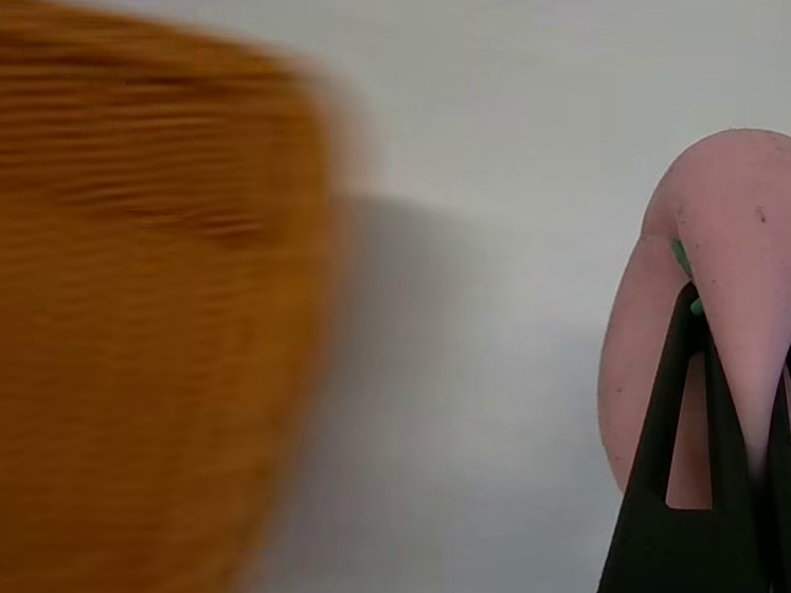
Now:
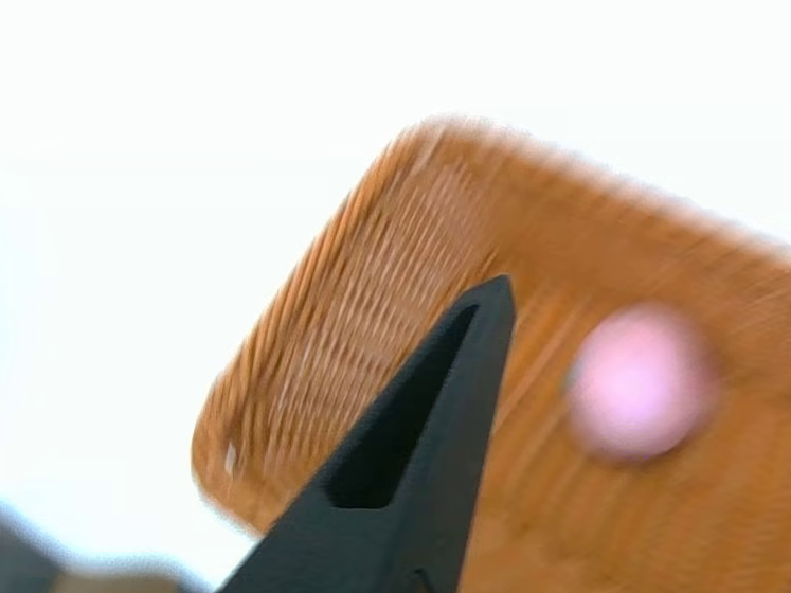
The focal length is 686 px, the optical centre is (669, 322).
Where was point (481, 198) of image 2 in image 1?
out of view
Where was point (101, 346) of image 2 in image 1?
out of view
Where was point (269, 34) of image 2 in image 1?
out of view
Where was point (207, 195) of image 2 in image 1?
out of view
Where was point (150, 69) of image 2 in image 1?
out of view
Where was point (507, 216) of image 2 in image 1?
out of view
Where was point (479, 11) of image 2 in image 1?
out of view
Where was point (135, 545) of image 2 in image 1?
out of view
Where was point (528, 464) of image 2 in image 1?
out of view
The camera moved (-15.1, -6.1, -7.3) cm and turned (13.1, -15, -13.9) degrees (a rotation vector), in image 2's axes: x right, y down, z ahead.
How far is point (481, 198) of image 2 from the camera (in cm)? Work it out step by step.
In image 1: out of view, so can't triangulate
Depth ≈ 38.6 cm
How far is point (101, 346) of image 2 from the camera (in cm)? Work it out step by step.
In image 1: out of view, so can't triangulate
Depth ≈ 42.8 cm
